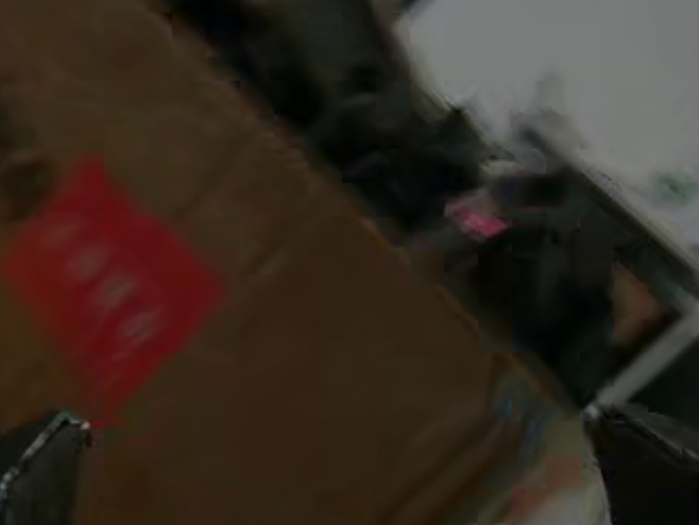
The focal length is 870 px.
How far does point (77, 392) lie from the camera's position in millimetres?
287

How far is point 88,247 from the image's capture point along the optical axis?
0.293 metres

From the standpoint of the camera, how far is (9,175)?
31.3 centimetres

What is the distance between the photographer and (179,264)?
277mm

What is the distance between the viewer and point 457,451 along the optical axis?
237mm

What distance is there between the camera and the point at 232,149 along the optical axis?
0.898 feet

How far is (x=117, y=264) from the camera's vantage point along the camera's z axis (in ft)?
0.942

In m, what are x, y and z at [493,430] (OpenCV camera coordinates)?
(0.038, 0.045, 0.235)

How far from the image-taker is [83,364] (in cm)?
28.8

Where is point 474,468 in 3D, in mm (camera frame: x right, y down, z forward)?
(34, 56, 236)

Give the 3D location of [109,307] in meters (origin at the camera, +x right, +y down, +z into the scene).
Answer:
(-0.082, 0.015, 0.286)

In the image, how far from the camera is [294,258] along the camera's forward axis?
26.1cm
